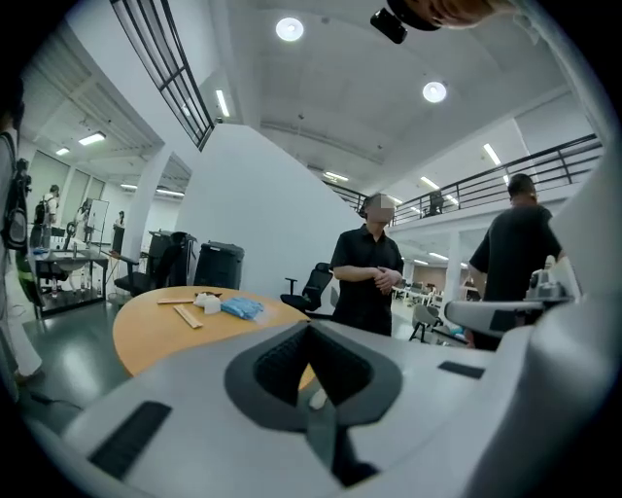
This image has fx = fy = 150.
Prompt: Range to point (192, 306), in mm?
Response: 593 mm.

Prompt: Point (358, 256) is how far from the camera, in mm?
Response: 882 mm.

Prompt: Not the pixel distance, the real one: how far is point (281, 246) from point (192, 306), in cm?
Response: 192.6 cm.

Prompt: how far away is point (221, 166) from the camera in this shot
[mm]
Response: 2216 mm.

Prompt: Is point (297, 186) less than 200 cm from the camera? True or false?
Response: False.

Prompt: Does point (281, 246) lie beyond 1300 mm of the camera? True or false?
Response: True.

